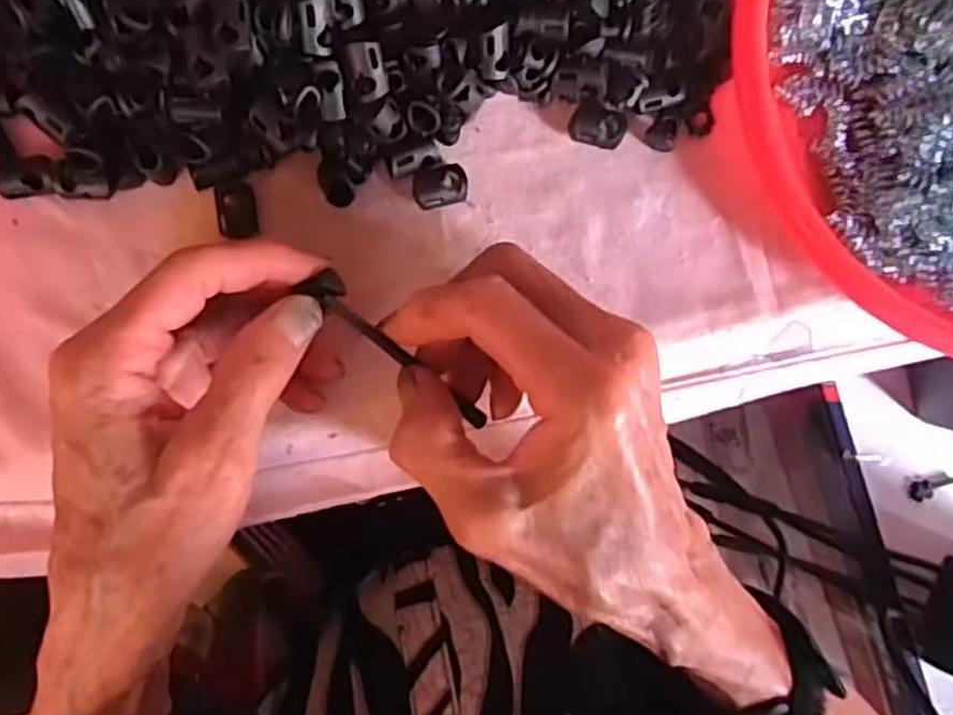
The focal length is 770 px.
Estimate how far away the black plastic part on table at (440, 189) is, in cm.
28.6
